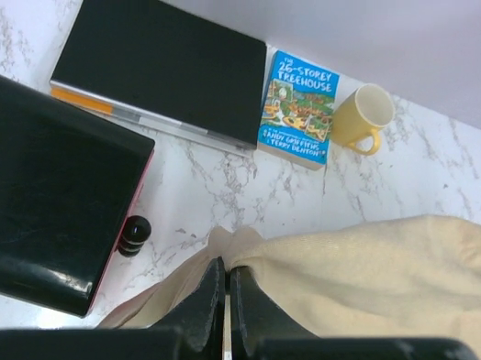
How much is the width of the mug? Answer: Just about 8.7 cm.
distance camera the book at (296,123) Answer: That's 63.2 cm.
